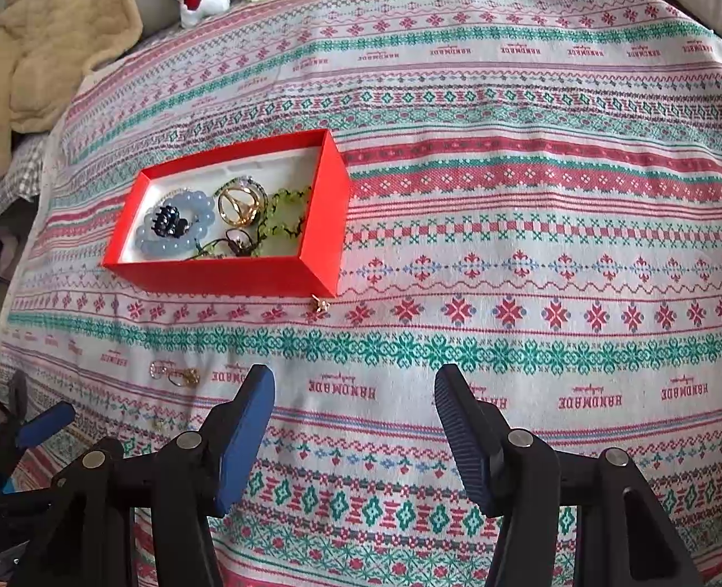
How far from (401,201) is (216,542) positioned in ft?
0.876

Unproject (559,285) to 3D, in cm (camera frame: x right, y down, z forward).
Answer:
(11.8, -0.4, 18.1)

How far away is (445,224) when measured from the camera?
0.708ft

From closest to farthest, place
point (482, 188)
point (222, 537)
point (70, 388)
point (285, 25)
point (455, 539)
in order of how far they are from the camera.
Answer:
point (455, 539), point (222, 537), point (482, 188), point (70, 388), point (285, 25)

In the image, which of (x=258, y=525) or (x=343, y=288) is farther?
(x=343, y=288)

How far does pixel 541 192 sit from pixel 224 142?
0.282 meters

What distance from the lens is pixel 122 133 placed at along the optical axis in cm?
38.8

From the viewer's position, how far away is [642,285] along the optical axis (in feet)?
0.549

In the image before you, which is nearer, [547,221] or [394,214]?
[547,221]

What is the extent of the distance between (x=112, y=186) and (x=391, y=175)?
346 millimetres

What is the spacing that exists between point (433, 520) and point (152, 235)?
0.895 feet

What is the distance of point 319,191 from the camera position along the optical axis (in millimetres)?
191

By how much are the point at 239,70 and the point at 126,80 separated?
0.261m

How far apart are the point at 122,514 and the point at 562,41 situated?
1.434 ft

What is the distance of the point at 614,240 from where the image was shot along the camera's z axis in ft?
0.592

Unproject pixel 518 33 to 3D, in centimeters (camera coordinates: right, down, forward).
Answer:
(16.0, -26.1, 24.9)

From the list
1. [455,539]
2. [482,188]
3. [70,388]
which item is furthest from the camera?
[70,388]

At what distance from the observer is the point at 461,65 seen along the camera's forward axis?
0.268m

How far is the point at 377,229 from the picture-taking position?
0.230 metres

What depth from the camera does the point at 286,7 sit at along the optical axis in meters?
0.325

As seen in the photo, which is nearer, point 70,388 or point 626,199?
point 626,199

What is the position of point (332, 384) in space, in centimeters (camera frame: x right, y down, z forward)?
(-1.7, 5.2, 19.5)

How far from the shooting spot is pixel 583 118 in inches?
8.57
